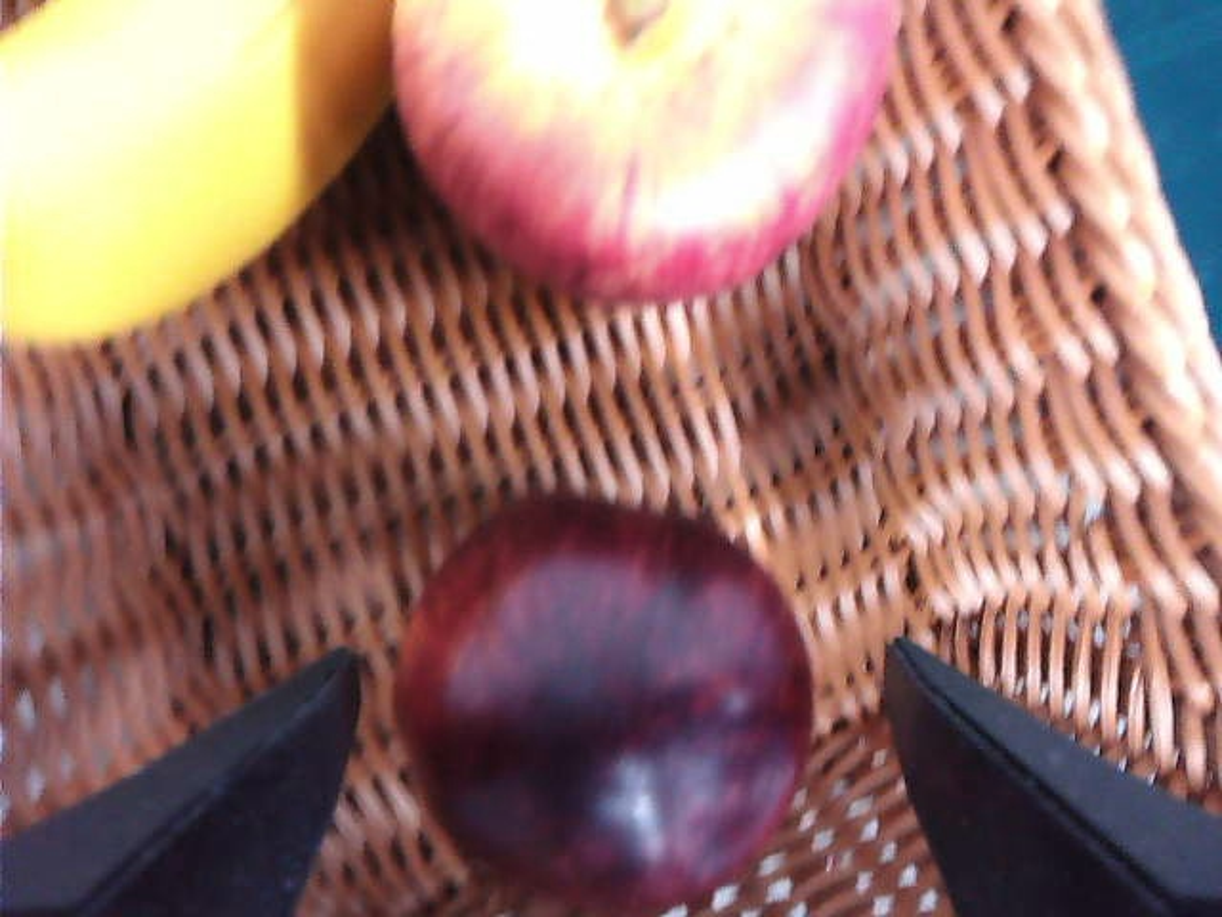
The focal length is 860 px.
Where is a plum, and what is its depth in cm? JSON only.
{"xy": [608, 703], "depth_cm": 10.5}
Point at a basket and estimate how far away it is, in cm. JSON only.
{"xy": [993, 440], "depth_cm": 14.9}
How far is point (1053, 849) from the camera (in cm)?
8.2
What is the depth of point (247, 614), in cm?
16.1
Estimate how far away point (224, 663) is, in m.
0.159
